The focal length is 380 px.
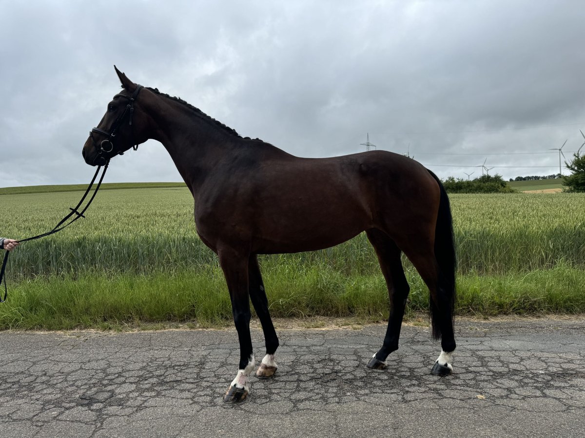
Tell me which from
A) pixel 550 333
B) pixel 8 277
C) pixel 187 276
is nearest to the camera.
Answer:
pixel 550 333

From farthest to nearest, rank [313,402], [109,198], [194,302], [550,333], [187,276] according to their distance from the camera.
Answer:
[109,198], [187,276], [194,302], [550,333], [313,402]

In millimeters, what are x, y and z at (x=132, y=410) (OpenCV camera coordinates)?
(-1168, 1400, 2803)

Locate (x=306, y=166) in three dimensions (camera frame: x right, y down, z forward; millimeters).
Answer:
(124, -467, 3414)

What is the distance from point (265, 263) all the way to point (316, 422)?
170 inches

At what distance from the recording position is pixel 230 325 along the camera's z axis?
188 inches

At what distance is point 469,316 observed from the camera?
16.4ft

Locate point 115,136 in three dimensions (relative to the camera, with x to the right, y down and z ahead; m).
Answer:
(-1.61, -0.76, 3.49)

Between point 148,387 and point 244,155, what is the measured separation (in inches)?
83.9

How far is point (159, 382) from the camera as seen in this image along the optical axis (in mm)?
3246

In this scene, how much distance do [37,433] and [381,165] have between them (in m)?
3.26

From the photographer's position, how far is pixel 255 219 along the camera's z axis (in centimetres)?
326

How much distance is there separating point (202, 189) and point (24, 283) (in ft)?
16.6

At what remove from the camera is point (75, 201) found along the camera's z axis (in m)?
37.8

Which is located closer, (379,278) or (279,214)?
(279,214)

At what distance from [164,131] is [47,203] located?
3689 cm

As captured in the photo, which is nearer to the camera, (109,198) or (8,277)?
(8,277)

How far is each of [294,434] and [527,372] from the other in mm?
2163

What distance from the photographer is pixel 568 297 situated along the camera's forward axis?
512 cm

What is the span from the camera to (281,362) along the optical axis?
145 inches

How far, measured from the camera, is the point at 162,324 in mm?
4891

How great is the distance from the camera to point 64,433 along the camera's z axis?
2.51 m
